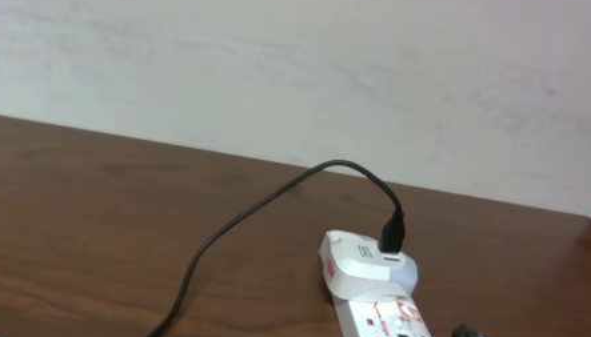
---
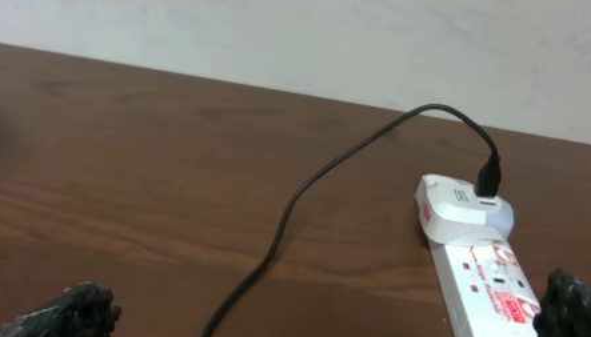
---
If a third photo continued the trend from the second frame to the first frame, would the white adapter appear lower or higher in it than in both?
lower
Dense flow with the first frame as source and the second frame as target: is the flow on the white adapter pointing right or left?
right
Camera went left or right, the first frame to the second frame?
left
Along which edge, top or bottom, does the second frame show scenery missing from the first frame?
bottom
